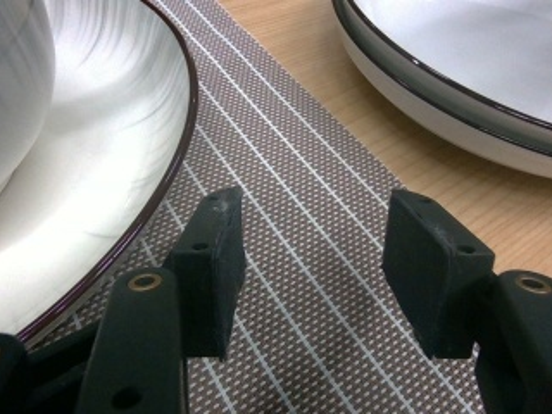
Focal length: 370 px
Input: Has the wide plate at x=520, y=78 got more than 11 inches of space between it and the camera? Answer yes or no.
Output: no
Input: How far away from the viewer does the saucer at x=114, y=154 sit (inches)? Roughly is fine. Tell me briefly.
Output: About 5 inches from the camera.
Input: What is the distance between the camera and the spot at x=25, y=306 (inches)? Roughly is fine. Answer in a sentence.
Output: Its depth is about 4 inches.
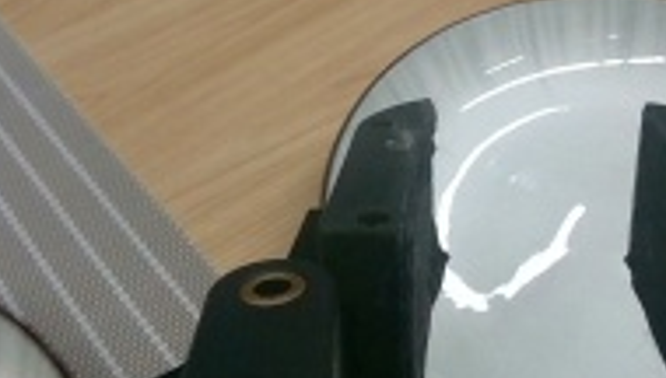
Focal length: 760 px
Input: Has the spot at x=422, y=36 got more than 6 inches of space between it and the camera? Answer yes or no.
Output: yes
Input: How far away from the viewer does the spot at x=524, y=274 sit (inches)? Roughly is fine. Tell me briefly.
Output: About 9 inches from the camera.
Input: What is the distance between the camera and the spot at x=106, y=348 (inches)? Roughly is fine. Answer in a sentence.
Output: Its depth is about 9 inches.
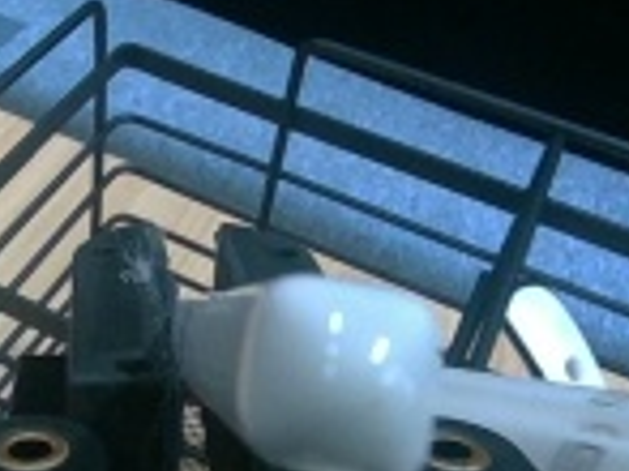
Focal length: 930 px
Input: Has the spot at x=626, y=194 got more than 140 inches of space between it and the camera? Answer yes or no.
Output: no
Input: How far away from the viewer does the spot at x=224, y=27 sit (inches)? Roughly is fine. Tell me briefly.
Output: About 61 inches from the camera.
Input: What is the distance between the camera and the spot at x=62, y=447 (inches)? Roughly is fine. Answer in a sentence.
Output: Its depth is about 3 inches.
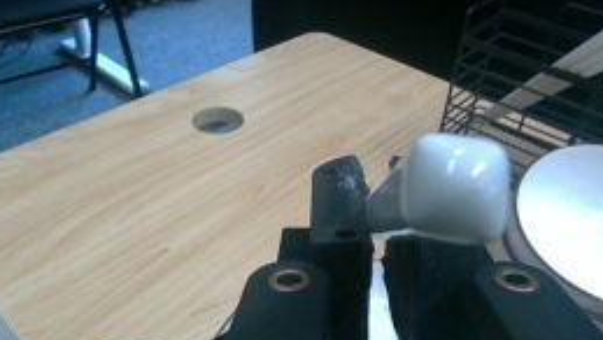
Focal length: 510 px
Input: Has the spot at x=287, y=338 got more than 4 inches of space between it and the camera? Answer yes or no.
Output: no
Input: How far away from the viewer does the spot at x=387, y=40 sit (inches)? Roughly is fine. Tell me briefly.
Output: About 62 inches from the camera.
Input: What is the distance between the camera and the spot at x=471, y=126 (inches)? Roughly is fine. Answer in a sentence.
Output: Its depth is about 19 inches.
